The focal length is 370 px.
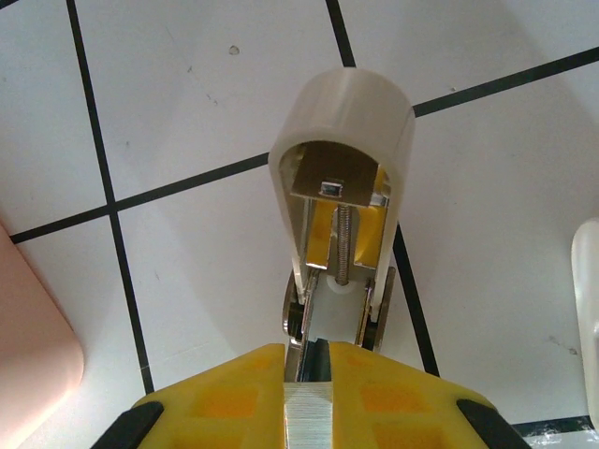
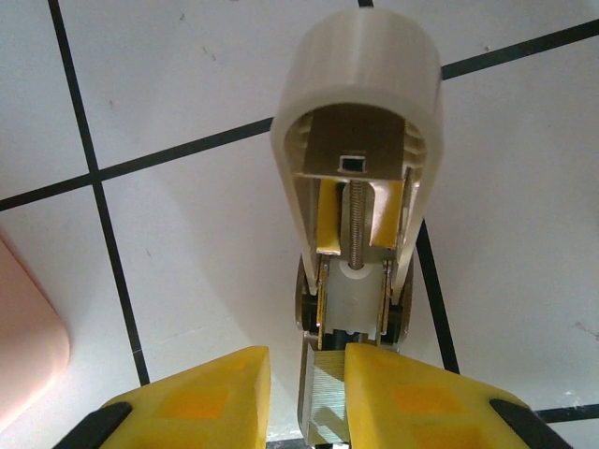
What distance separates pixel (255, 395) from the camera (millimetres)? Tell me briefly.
Estimated at 72 mm.
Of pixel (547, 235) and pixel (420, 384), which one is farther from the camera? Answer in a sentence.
I'd go with pixel (547, 235).
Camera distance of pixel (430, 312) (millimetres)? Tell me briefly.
Roughly 107 mm from the viewpoint.
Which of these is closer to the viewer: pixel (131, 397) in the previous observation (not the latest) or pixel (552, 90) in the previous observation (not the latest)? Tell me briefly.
Closer: pixel (552, 90) in the previous observation (not the latest)
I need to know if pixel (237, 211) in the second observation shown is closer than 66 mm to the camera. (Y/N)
N
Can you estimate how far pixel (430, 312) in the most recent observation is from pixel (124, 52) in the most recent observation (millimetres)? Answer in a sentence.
The distance is about 128 mm.
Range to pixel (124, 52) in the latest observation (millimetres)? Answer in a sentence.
Pixel (124, 52) in the latest observation sits about 122 mm away.
